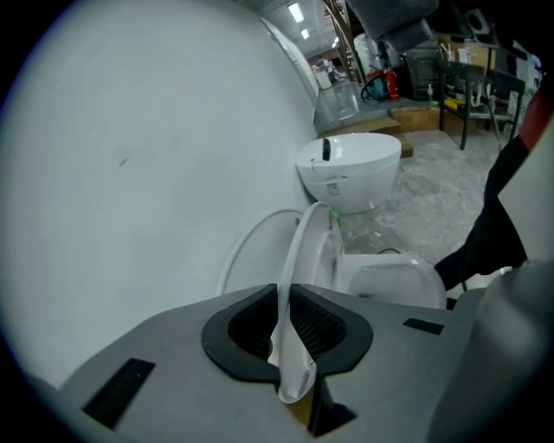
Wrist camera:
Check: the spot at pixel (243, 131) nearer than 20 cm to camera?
No.
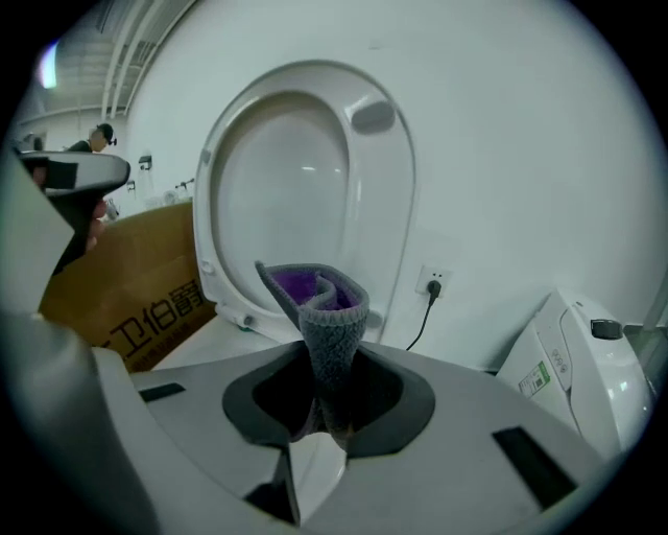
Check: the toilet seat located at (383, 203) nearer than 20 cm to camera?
Yes.
